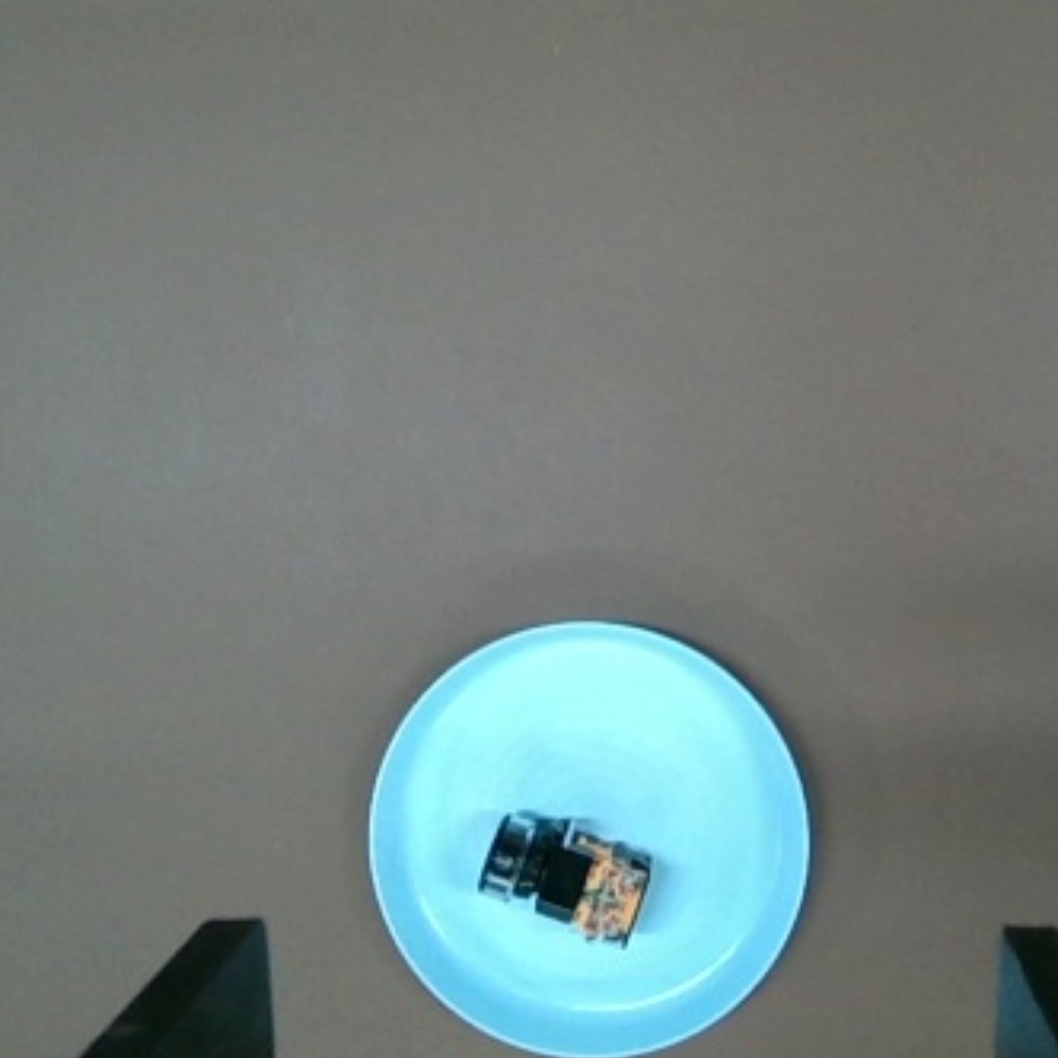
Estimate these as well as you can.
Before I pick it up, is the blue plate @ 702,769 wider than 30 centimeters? no
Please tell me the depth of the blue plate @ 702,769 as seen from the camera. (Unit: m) 0.53 meters
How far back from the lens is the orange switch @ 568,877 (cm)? 51 centimeters
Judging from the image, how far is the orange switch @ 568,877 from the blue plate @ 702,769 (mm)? 72 millimeters
